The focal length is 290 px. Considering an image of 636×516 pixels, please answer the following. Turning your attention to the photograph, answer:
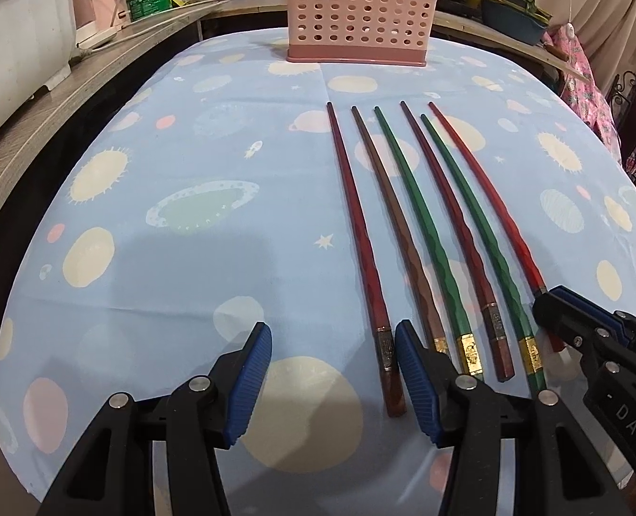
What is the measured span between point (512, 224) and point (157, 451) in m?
0.236

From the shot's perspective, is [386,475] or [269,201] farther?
[269,201]

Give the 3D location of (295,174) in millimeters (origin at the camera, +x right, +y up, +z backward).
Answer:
(-14, 54, -183)

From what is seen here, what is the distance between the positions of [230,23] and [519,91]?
0.631 meters

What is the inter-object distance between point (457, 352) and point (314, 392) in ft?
0.222

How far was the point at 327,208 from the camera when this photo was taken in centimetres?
16.8

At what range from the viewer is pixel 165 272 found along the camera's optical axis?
5.68 inches

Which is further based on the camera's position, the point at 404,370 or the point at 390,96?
the point at 390,96

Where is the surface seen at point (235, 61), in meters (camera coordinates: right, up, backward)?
(-0.111, 0.254, -0.306)

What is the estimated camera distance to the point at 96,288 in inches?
5.39

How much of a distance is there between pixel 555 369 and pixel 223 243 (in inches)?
7.76

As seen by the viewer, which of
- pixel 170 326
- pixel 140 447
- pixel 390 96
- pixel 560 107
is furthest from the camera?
pixel 560 107

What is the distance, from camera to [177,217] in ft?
0.540

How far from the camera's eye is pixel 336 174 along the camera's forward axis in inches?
7.21

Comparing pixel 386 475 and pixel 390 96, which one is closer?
pixel 386 475

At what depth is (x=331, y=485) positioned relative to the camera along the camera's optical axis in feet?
0.300

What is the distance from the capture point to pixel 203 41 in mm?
401

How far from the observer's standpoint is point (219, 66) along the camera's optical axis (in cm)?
30.1

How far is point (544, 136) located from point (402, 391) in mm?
312

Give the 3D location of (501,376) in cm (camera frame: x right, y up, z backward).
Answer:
(8.6, -5.8, -11.1)

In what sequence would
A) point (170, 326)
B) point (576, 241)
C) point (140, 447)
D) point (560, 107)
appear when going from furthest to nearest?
1. point (560, 107)
2. point (576, 241)
3. point (170, 326)
4. point (140, 447)

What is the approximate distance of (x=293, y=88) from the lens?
0.830 feet

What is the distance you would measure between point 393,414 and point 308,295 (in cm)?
6.8
